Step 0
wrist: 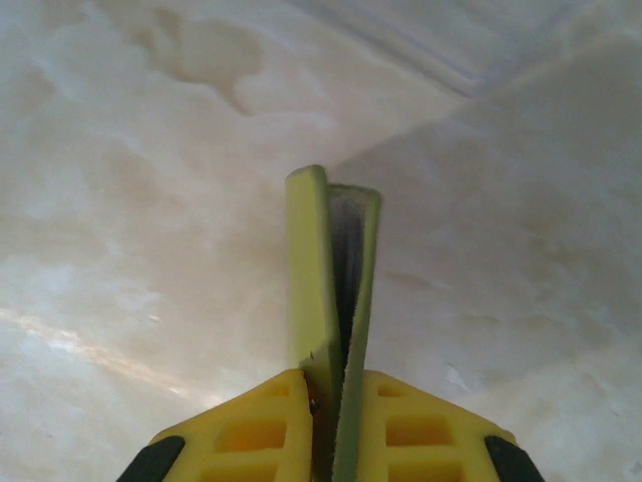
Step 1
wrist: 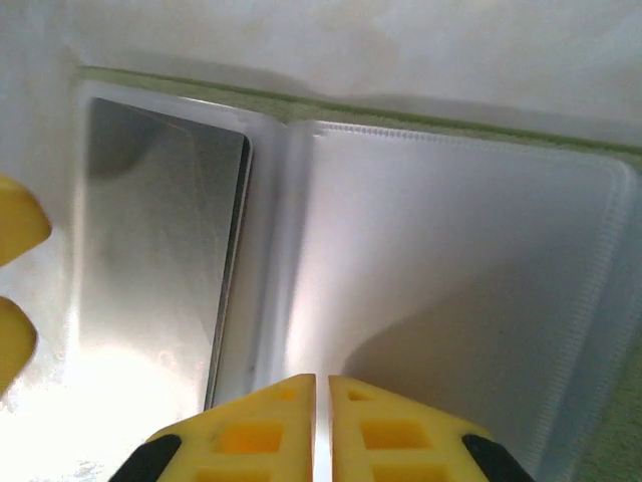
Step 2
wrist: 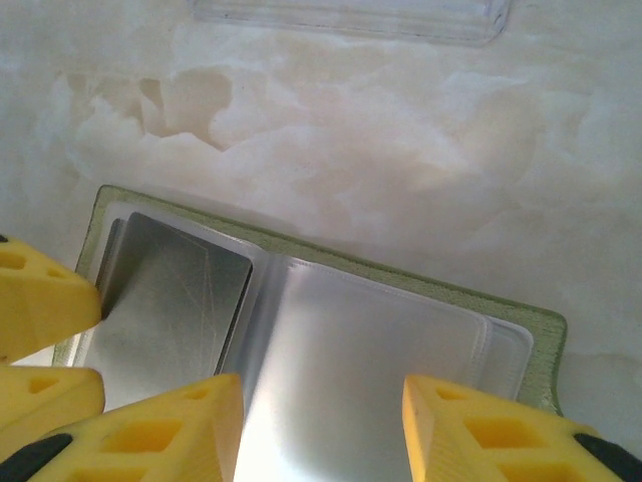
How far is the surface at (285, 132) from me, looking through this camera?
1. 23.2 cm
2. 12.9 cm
2.
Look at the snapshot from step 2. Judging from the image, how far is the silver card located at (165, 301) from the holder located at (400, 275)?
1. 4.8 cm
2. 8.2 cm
2.
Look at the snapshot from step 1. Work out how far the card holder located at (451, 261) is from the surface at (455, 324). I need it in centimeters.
1.4 cm.
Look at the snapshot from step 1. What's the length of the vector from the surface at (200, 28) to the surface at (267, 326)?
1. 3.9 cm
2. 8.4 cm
2.
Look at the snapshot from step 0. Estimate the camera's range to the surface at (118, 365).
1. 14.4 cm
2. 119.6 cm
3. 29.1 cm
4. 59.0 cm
1.
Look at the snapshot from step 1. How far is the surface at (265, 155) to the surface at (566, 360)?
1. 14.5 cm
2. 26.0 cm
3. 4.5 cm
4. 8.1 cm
4.
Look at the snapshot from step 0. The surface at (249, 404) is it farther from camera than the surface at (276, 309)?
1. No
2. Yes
1.
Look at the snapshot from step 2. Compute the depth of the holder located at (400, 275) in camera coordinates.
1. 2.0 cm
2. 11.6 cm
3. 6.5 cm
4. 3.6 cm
2.
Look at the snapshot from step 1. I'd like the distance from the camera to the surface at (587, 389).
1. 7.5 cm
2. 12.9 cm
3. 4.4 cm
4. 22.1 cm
1.
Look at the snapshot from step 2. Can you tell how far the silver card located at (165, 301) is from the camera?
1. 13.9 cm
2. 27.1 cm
1.
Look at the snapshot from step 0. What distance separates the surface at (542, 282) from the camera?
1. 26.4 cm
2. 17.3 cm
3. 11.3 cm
2.
